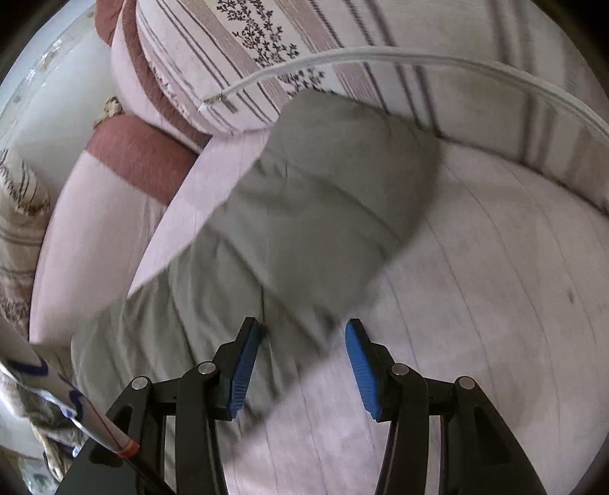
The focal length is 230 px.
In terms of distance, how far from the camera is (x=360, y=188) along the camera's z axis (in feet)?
0.41

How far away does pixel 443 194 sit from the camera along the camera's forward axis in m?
0.12

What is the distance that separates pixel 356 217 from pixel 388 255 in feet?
0.09

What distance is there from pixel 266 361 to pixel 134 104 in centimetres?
49.7

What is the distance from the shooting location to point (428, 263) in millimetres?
112

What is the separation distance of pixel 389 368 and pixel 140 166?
1.449 ft

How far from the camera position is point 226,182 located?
0.24 m

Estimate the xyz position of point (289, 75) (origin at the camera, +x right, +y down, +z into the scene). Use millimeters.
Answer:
(-11, -174, 166)

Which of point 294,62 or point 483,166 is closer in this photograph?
point 483,166

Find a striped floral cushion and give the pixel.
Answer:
(266, 50)

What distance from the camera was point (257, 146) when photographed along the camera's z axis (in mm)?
243

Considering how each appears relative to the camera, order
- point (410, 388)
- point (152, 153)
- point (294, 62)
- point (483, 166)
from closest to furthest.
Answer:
point (410, 388), point (483, 166), point (294, 62), point (152, 153)

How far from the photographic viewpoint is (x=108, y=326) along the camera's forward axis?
15.6 cm

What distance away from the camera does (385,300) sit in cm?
11.8

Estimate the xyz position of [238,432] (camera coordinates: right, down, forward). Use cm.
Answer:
(-4.4, 11.9, 12.7)

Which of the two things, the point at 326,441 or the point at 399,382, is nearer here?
the point at 399,382

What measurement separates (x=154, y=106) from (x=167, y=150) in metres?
0.10

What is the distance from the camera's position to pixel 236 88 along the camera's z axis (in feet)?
0.71
